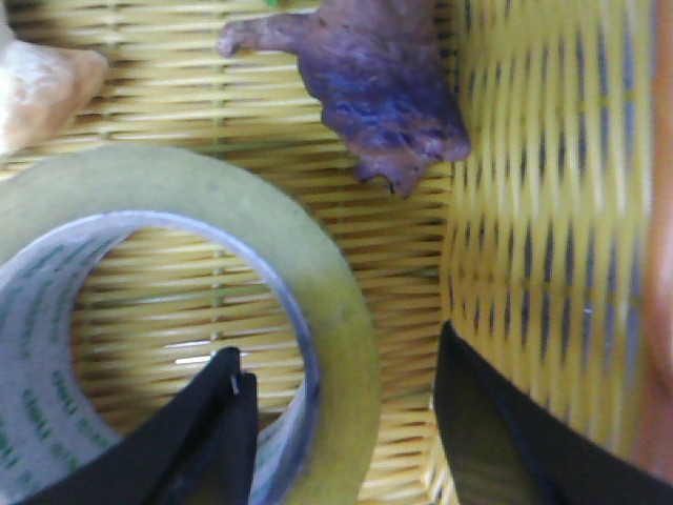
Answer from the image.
- If the gripper closed right now aiming at the tape near (74, 205), on which side of the tape near (74, 205), from the camera's view, would the gripper close, left or right?
- right
- To keep clear of the tape near (74, 205), should the operator jog the gripper to the right or left, as seen in the camera image?
- right
